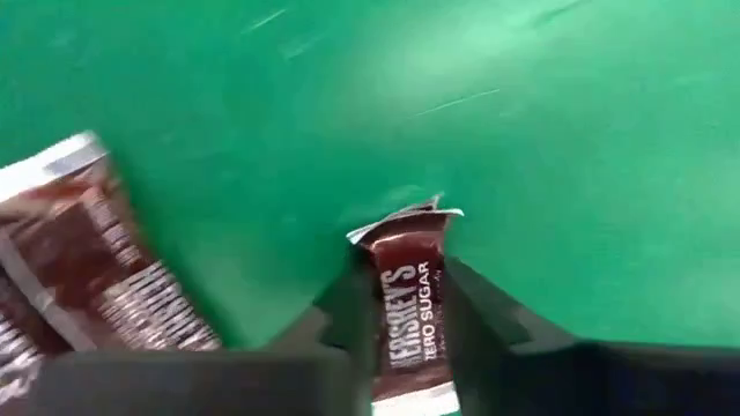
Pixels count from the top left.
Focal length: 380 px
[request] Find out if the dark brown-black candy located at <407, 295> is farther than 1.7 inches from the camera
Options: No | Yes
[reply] Yes
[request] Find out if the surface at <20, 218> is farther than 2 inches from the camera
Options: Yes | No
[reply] Yes
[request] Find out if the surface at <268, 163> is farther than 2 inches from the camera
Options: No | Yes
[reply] Yes
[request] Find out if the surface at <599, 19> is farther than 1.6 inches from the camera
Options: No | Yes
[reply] Yes
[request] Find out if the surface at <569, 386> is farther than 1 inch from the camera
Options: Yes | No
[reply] Yes
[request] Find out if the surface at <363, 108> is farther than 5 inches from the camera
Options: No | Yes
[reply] No
